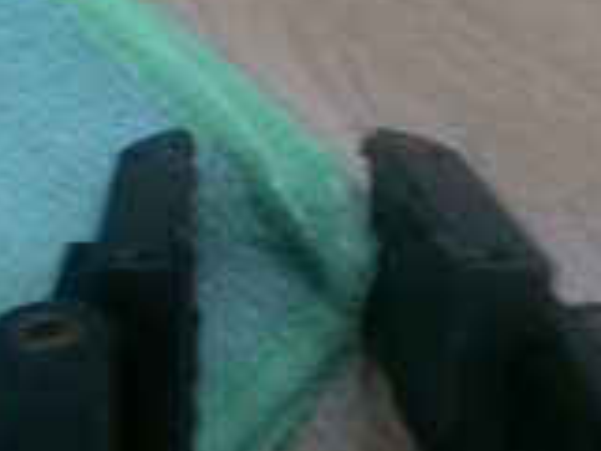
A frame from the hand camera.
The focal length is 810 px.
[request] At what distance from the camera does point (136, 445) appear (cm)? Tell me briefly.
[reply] The estimated depth of point (136, 445) from the camera is 7.7 cm.
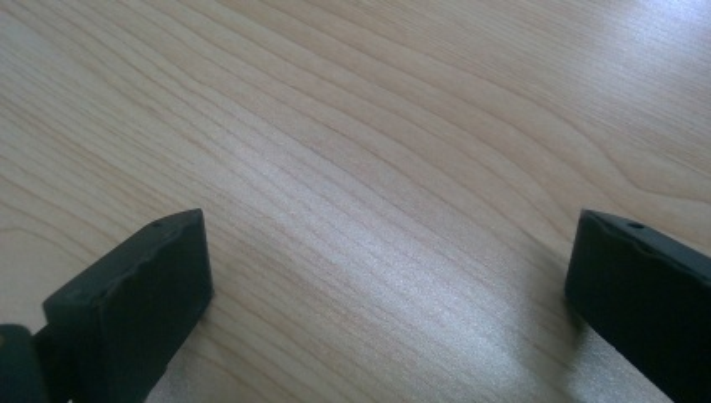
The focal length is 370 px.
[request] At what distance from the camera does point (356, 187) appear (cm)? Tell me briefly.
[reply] The estimated depth of point (356, 187) from the camera is 10.9 cm.
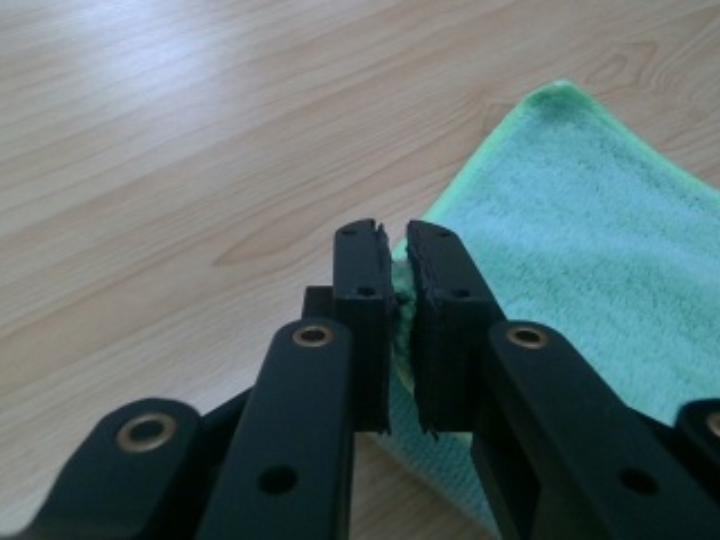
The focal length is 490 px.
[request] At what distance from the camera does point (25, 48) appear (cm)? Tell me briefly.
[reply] The estimated depth of point (25, 48) from the camera is 20.4 cm.
